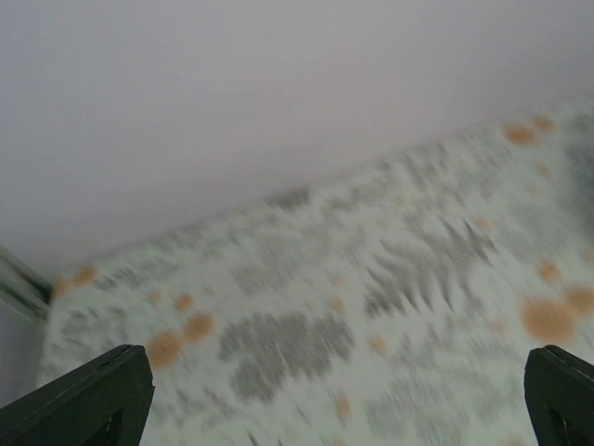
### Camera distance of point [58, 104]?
About 371 mm

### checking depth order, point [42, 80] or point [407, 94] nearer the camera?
Point [42, 80]

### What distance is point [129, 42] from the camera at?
About 347 mm

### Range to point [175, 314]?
About 427 mm

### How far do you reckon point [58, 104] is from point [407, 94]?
About 351 mm

